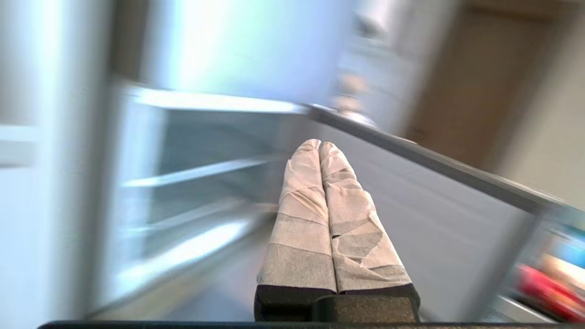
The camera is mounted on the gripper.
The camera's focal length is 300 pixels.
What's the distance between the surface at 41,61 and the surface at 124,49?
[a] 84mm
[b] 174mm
a
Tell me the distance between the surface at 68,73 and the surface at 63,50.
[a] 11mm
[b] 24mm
b
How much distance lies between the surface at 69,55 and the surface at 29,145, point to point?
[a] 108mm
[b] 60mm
a
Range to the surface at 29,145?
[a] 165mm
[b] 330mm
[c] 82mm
b
